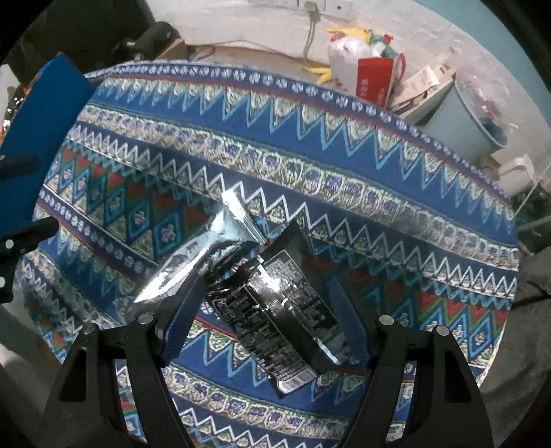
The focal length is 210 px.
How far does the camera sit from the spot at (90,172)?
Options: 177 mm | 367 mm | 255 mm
177 mm

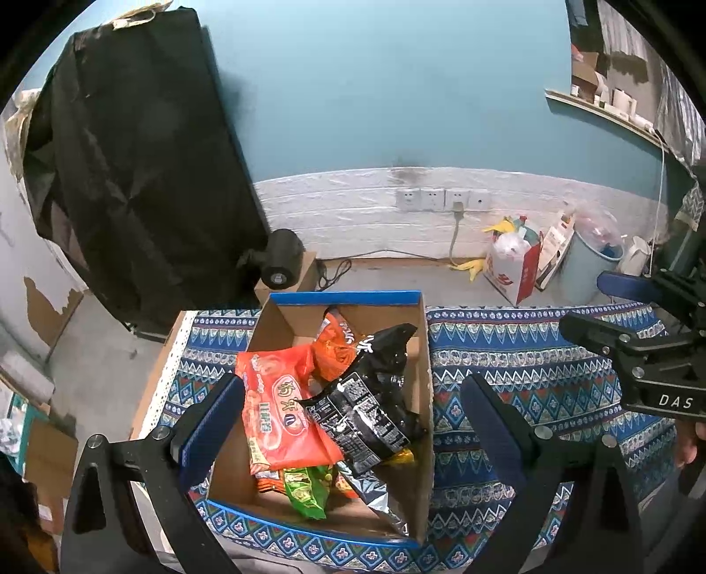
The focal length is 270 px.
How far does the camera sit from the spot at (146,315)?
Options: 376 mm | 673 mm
673 mm

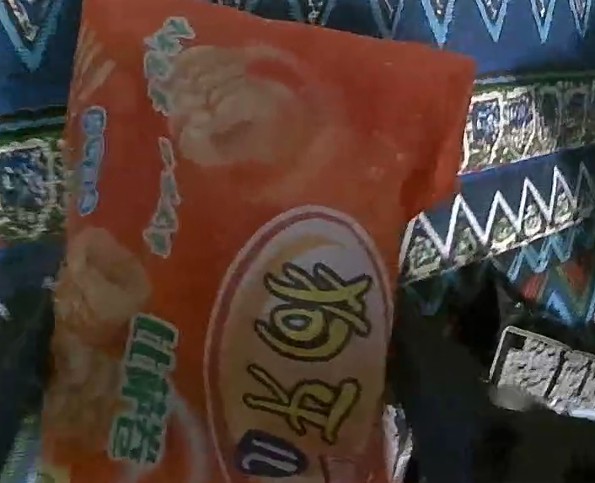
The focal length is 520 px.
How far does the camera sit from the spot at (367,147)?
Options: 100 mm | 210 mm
100 mm

